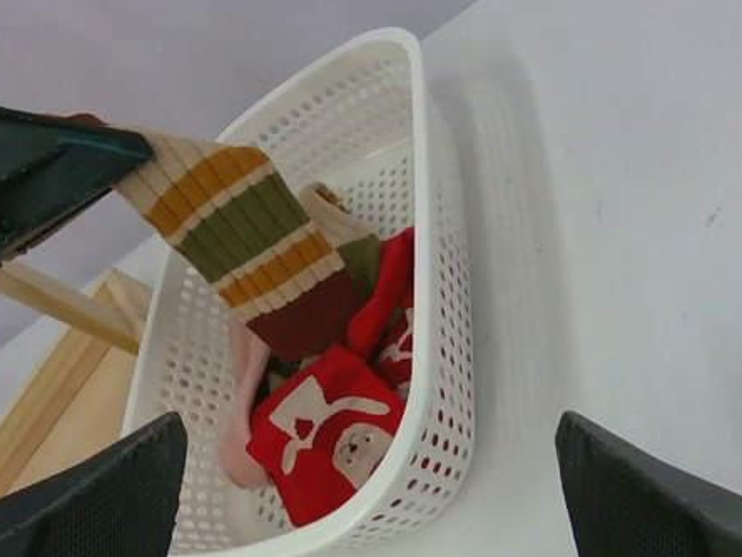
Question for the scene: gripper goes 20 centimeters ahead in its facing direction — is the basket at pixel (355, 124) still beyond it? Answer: Yes.
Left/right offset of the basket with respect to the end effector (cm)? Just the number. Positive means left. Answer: 1.2
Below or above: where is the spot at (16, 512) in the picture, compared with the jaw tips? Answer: Below.
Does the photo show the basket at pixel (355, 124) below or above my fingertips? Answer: Above.
